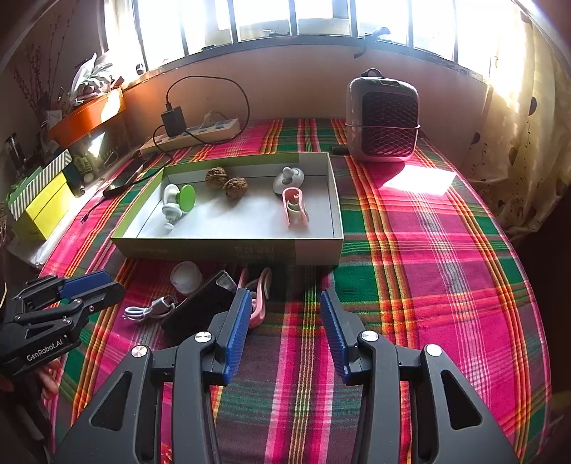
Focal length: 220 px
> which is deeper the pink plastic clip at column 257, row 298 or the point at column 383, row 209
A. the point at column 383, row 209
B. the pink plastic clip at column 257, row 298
A.
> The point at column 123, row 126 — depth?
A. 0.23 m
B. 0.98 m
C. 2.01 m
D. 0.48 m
D.
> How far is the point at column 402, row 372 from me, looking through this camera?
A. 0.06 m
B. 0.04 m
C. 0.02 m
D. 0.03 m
A.
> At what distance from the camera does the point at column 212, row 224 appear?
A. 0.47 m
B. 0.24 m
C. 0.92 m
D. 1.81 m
B.
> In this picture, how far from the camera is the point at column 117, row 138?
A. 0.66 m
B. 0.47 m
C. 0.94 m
B.
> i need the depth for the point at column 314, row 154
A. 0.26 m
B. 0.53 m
A.
